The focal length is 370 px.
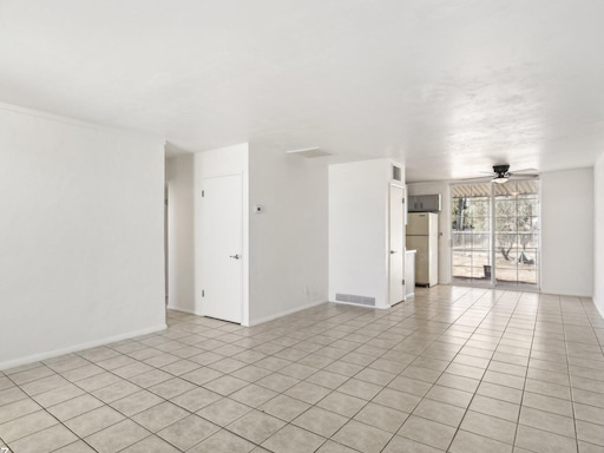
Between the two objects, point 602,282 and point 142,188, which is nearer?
point 142,188

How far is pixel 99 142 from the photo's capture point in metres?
4.11

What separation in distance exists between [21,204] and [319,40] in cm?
323

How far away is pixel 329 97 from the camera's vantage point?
10.7ft

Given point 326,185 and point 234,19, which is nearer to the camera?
point 234,19

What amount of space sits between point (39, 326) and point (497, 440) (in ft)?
13.4

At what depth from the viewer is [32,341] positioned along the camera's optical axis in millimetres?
3568

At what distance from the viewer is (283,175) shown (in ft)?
18.9

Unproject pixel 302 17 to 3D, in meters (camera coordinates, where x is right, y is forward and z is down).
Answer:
(0.00, 2.00, -1.13)

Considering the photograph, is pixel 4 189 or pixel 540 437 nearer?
pixel 540 437

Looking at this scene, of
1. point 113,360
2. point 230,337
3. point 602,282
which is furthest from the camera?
point 602,282

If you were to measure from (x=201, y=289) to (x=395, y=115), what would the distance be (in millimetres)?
3744

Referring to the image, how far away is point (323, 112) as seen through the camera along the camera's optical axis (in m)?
3.71

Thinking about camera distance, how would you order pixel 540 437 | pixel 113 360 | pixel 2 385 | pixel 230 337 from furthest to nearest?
pixel 230 337, pixel 113 360, pixel 2 385, pixel 540 437

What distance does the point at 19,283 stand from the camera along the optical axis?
346 centimetres

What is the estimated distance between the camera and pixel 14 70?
261cm

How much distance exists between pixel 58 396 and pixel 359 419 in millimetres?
2376

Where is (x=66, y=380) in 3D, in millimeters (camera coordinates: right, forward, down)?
(-2102, 3200, 1373)

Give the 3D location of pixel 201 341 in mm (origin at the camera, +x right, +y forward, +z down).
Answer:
(-1213, 4375, 1376)

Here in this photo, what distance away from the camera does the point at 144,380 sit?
3246 millimetres

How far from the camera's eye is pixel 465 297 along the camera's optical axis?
24.2 ft

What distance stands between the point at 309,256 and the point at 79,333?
11.7 ft

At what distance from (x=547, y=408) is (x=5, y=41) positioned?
4.55 meters
